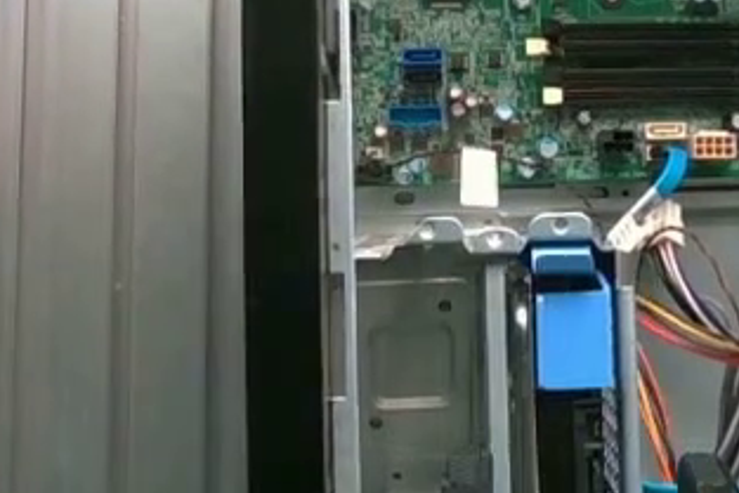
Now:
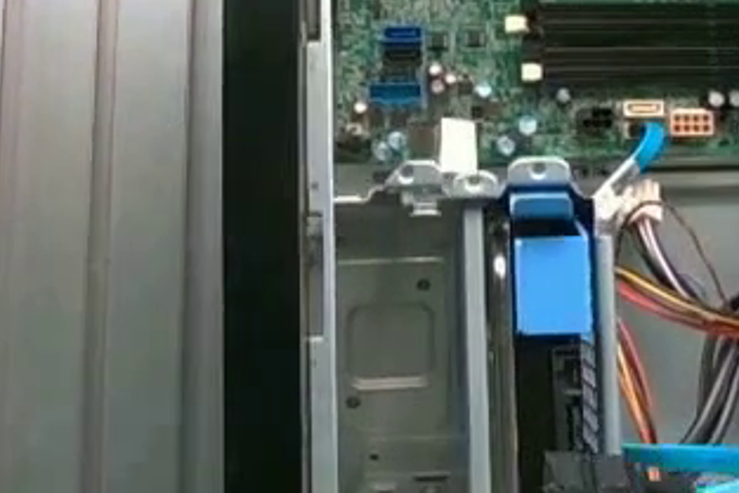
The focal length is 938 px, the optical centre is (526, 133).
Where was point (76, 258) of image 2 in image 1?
[101, 278]
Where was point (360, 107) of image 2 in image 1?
[380, 130]
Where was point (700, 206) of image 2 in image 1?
[721, 226]
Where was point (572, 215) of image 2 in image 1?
[594, 270]
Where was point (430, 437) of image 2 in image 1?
[453, 456]
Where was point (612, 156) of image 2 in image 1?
[634, 178]
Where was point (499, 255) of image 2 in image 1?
[520, 307]
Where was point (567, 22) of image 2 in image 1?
[589, 43]
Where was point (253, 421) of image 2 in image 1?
[277, 481]
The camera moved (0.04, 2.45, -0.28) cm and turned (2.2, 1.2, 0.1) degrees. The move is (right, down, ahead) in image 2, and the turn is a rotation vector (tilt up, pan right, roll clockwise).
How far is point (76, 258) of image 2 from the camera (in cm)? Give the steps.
In image 1: (101, 278)
Lens distortion: small
Corrected for the turn = (101, 278) rotated by (-2.2, -1.2, -0.1) degrees = (74, 318)
Shift in y = 318 − 258 = 60 px
Pixels from centre = 318 − 133 = 185 px
Depth = (focal length × move down − pixels from centre × move ahead) / shift = (938 × 2.45 − 185 × (-0.28)) / 60 = (2298.1 − (-51.8)) / 60 = 2349.9 / 60 = 39.2 cm
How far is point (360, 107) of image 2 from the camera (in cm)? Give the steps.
In image 1: (380, 130)
Lens distortion: small
Corrected for the turn = (380, 130) rotated by (-2.2, -1.2, -0.1) degrees = (360, 166)
Shift in y = 166 − 107 = 59 px
Pixels from centre = 166 − 133 = 33 px
Depth = (focal length × move down − pixels from centre × move ahead) / shift = (938 × 2.45 − 33 × (-0.28)) / 59 = (2298.1 − (-9.24)) / 59 = 2307.34 / 59 = 39.1 cm
